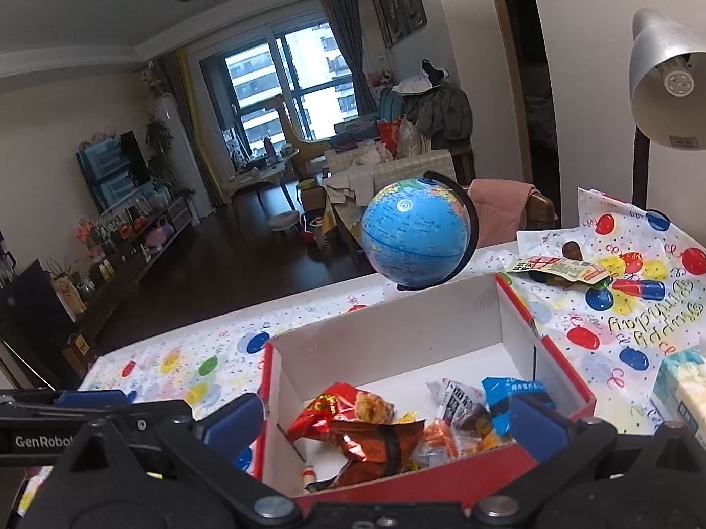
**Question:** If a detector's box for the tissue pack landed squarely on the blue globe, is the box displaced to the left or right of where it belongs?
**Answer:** Left

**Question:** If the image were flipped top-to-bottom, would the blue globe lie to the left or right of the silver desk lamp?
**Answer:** Left

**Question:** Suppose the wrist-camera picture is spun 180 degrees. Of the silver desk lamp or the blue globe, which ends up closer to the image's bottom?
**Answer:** The silver desk lamp

